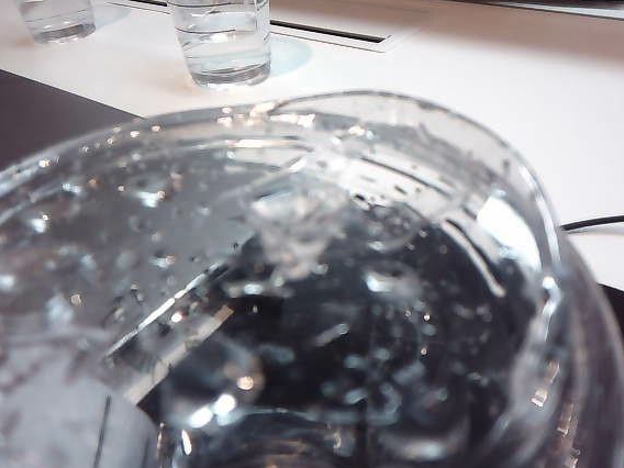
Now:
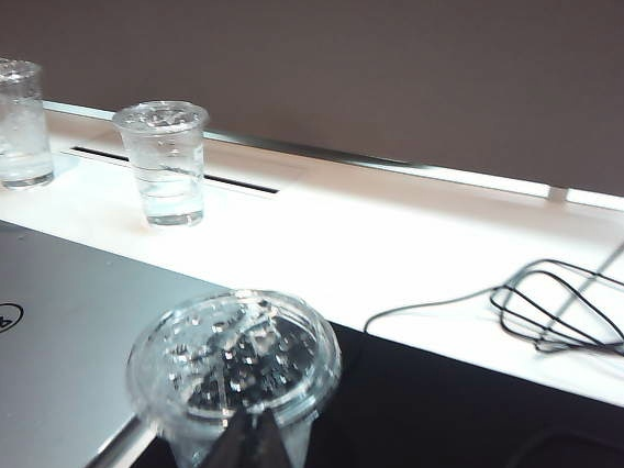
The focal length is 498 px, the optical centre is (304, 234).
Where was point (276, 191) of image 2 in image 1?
[381, 40]
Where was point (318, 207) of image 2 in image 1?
[444, 59]
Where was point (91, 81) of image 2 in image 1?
out of view
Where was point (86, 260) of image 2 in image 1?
[88, 121]
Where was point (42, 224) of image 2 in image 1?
[61, 81]
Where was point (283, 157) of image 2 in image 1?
[395, 0]
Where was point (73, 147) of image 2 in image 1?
out of view
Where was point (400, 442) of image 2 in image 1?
out of view
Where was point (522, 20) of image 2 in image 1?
out of view
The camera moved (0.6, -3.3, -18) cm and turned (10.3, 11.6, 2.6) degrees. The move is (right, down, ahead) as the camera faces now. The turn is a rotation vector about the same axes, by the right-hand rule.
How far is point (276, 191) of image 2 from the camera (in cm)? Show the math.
Match in image 1: (381, 40)
Lens distortion: small
With the camera's turn undone = (381, 40) rotated by (-10.3, -11.6, -2.6) degrees = (272, 138)
Disparity in y = 138 - 191 = -53 px
Pixels from centre = 138 - 234 = -96 px
Depth = (focal length * move down - pixels from centre * move ahead) / disparity = (498 * (-3.3) - (-96) * (-18)) / (-53) = (-1643.4 - 1728) / (-53) = -3371.4 / (-53) = 63.6 cm
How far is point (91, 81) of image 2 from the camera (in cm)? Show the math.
Match in image 1: out of view, so can't triangulate
Estimated depth ~ 87.7 cm
